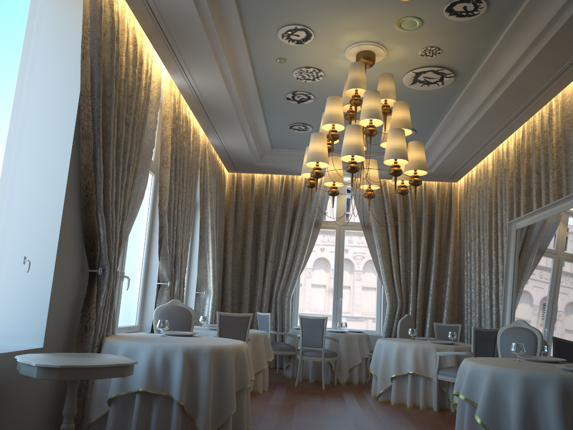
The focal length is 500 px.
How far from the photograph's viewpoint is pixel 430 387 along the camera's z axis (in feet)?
22.0

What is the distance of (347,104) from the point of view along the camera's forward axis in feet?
19.8

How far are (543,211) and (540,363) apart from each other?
7.90 ft

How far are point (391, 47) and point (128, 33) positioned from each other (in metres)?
3.00

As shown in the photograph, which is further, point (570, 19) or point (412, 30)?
point (412, 30)

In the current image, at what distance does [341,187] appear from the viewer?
1119cm

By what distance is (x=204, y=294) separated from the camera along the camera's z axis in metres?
9.30

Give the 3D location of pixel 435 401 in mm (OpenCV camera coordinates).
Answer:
(1958, 2460, 6542)

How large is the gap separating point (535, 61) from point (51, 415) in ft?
19.8

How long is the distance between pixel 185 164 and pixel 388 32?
137 inches

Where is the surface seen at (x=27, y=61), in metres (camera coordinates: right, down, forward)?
(-2.38, -1.41, 4.56)

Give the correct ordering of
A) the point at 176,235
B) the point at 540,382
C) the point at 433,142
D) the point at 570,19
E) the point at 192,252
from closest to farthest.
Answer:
the point at 540,382 < the point at 570,19 < the point at 176,235 < the point at 433,142 < the point at 192,252

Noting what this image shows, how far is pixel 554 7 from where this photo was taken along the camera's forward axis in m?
4.78

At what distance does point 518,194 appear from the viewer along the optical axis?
7.65m

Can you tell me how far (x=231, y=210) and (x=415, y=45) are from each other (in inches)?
232

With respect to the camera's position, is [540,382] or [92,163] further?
[92,163]

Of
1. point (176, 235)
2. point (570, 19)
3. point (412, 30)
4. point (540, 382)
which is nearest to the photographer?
point (540, 382)

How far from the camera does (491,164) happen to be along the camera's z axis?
9050mm

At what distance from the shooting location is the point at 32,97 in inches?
177

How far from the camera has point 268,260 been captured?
10.4 metres

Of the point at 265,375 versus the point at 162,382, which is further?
the point at 265,375

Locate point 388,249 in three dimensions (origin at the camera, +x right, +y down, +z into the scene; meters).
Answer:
(2.14, 0.72, 10.38)

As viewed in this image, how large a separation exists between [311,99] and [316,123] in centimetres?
101
